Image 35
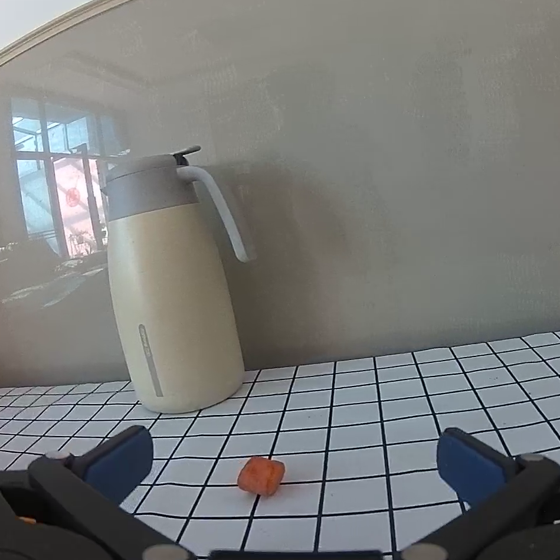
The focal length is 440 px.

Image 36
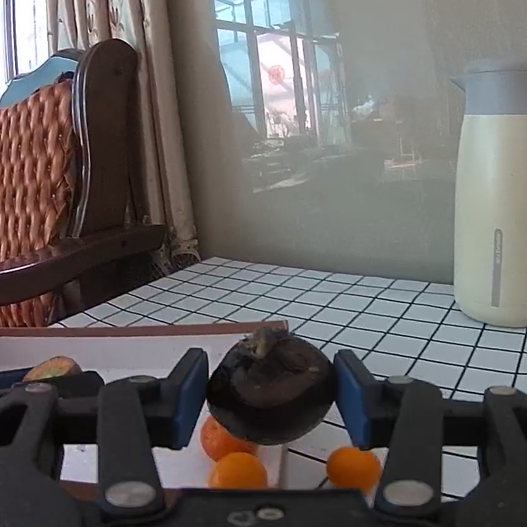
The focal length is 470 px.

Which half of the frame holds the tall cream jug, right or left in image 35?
left
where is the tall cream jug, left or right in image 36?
right
